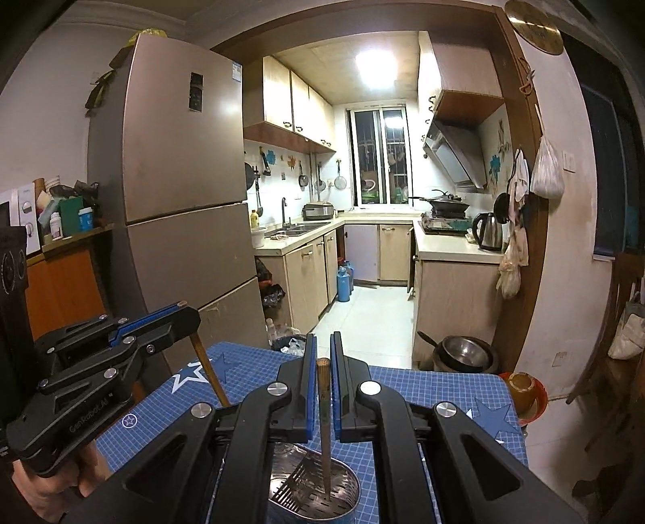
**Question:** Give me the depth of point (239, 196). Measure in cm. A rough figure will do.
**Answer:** 97 centimetres

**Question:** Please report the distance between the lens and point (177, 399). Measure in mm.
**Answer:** 441 millimetres

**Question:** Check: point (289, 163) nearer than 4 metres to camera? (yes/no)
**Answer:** Yes

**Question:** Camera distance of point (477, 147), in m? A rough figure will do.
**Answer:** 1.40 metres

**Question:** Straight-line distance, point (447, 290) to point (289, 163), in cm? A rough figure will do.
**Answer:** 219 centimetres

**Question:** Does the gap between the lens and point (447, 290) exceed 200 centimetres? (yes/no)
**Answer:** No

